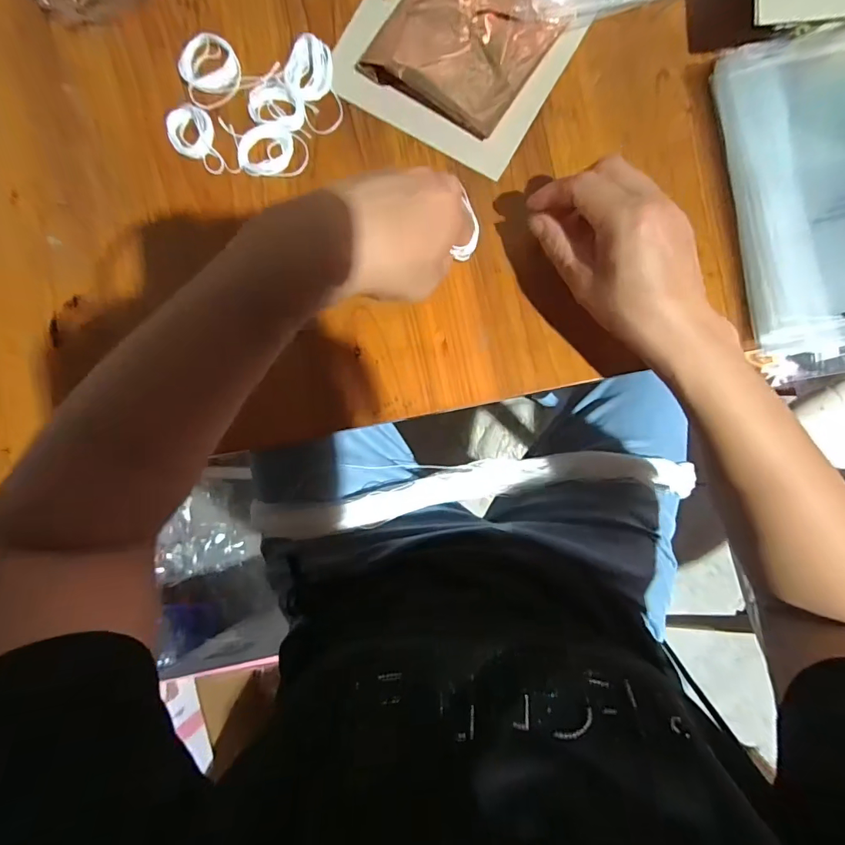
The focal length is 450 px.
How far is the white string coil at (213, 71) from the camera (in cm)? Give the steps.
Endpoints: (209, 32), (209, 109)
Actual span ≈ 5.9 cm
Apparent span = 109 - 32 = 77 px
Depth = focal length · actual span / apparent span = 450 · 5.9 / 77 = 34.5 cm
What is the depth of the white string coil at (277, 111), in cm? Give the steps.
Endpoints: (247, 107), (305, 107)
Actual span ≈ 4.5 cm
Apparent span = 305 - 247 = 58 px
Depth = focal length · actual span / apparent span = 450 · 4.5 / 58 = 34.9 cm
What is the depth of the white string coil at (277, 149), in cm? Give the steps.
Endpoints: (237, 149), (308, 149)
Actual span ≈ 5.5 cm
Apparent span = 308 - 237 = 71 px
Depth = focal length · actual span / apparent span = 450 · 5.5 / 71 = 34.9 cm
